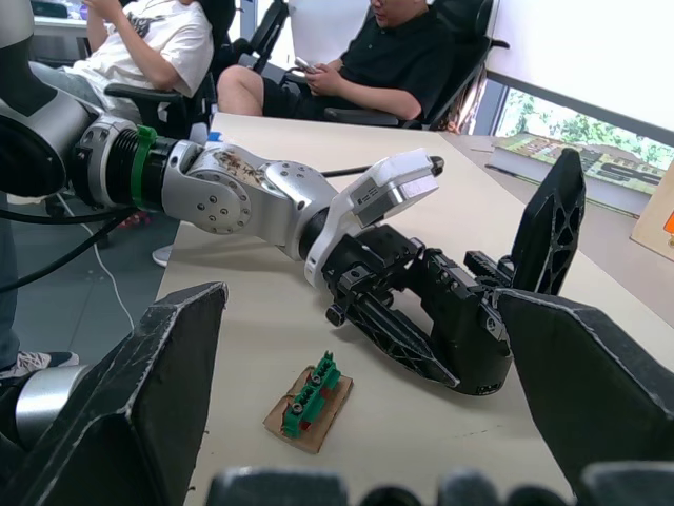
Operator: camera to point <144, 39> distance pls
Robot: 138.1 centimetres
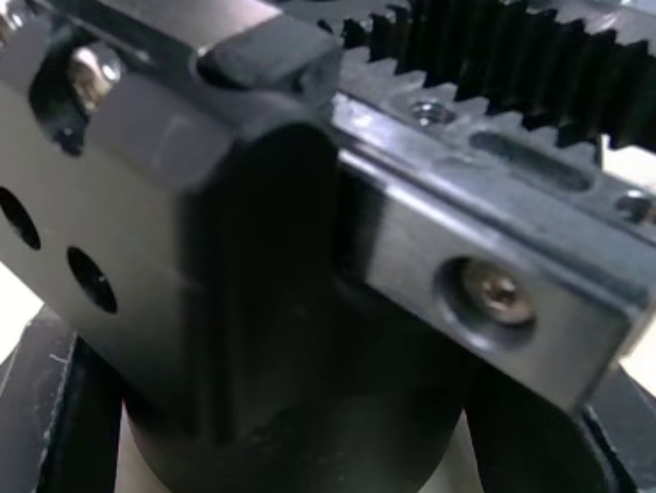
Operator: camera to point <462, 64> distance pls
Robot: 6.6 centimetres
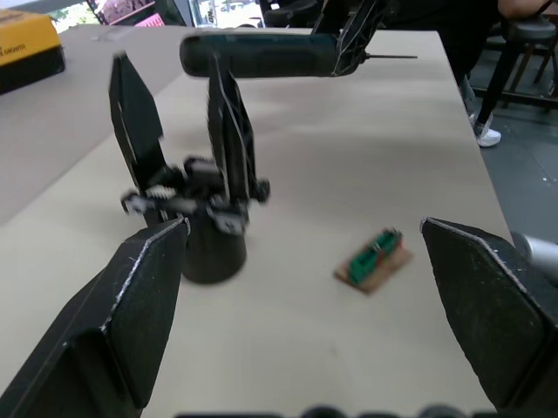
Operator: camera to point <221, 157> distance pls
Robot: 16.8 centimetres
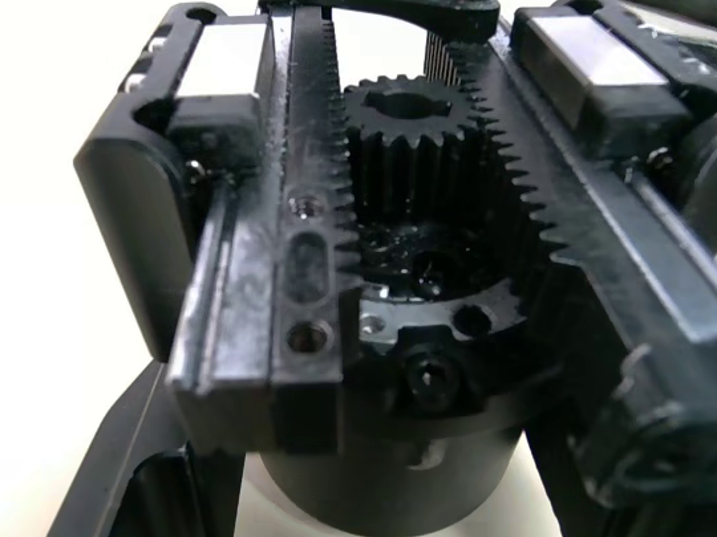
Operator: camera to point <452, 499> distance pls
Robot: 8.4 centimetres
